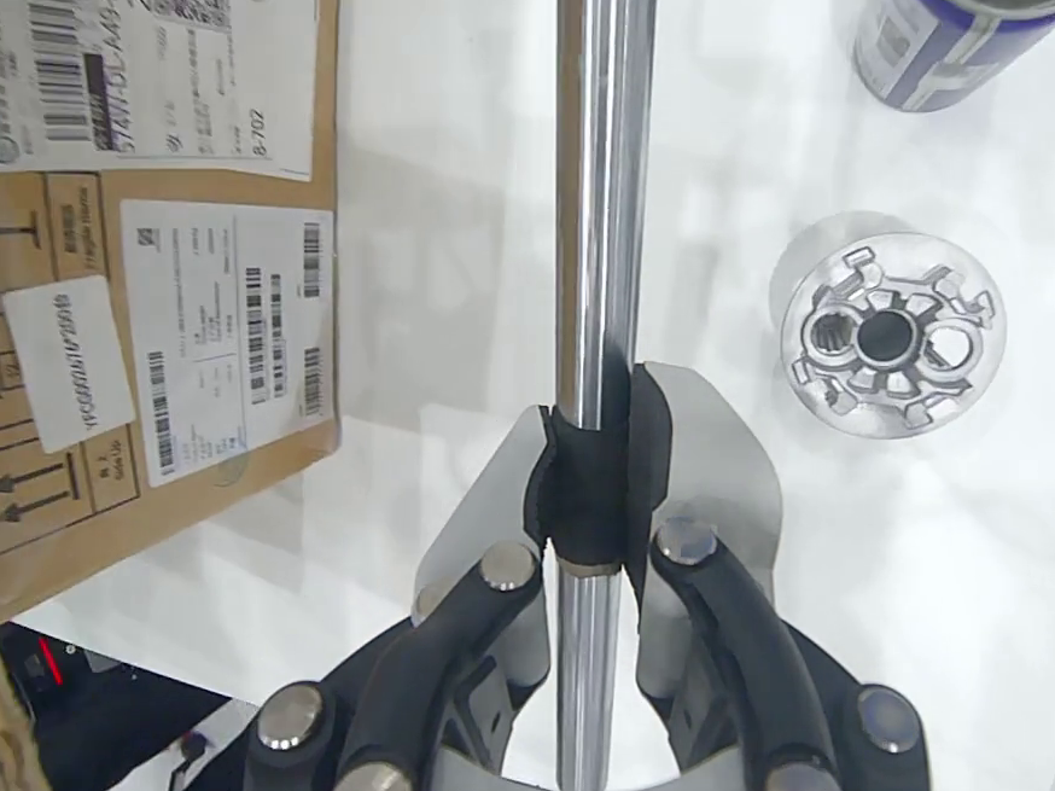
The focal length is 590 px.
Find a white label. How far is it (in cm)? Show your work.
Position in the image: (227, 288)
Opposite edges: (227, 204), (230, 456)
Size in pixels = √((230 − 227)² + (456 − 204)²) = 252 px
Real size ≈ 10.2 cm
Distance = focal length × real size / size in pixels = 590 × 10.2 / 252 = 23.9 cm
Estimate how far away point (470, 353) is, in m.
0.272
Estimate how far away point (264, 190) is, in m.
0.232
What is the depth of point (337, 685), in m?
0.075
